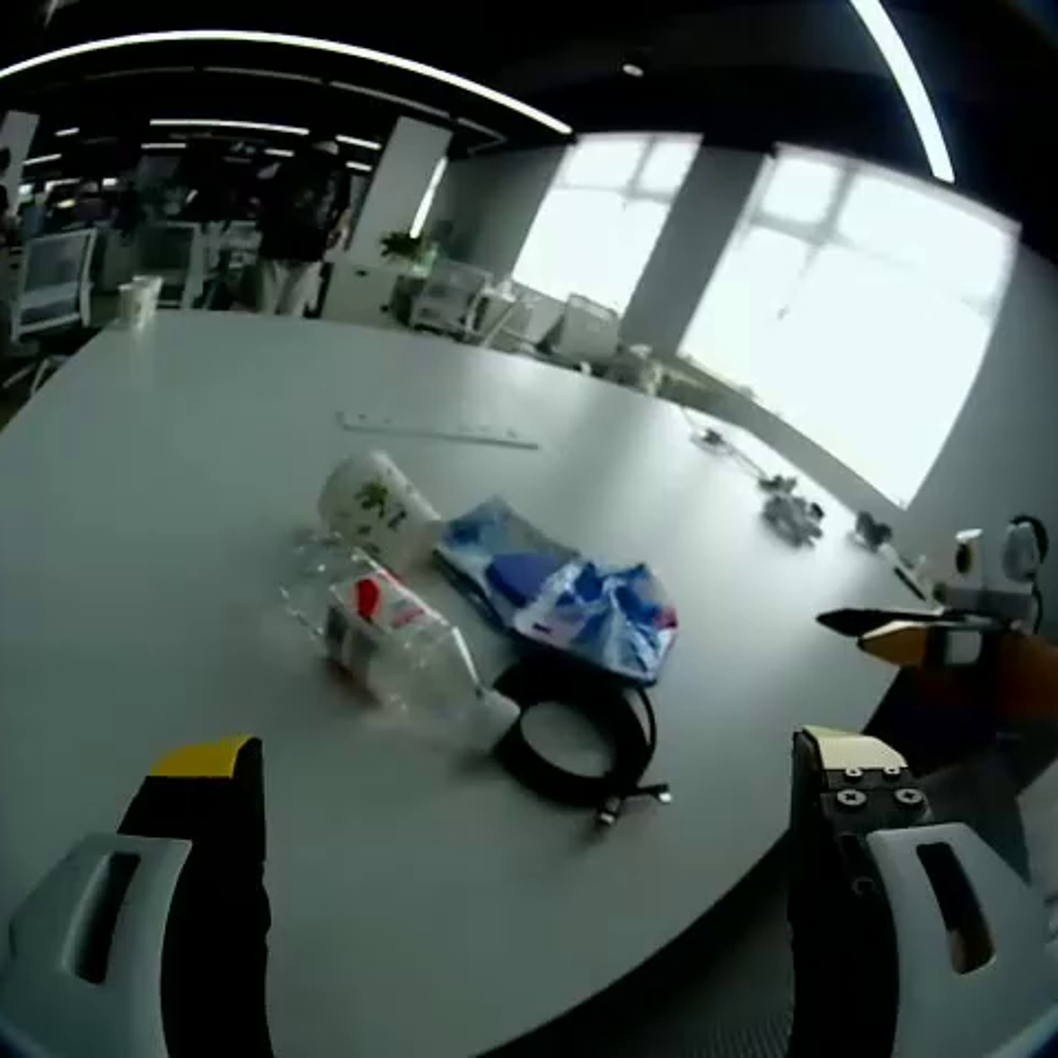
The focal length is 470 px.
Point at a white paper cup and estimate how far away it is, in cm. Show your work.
Position in the image: (371, 505)
Edge pixels: (354, 540), (411, 483)
Size in the image = √((411 − 354)² + (540 − 483)²) = 81 px
Actual size ≈ 6.1 cm
Depth = focal length × actual size ÷ size in the image = 470 × 6.1 ÷ 81 = 35.4 cm
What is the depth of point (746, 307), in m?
2.313
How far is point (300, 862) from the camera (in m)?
0.161
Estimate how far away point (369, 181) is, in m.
4.186
